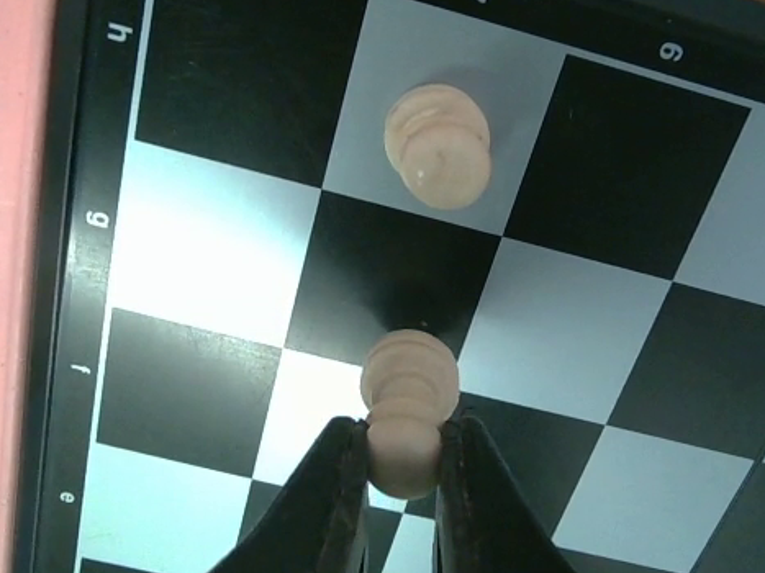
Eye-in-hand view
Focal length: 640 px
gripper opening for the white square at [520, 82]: 3.1 cm.
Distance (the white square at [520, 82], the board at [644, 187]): 2.8 cm.
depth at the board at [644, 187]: 10.6 cm.
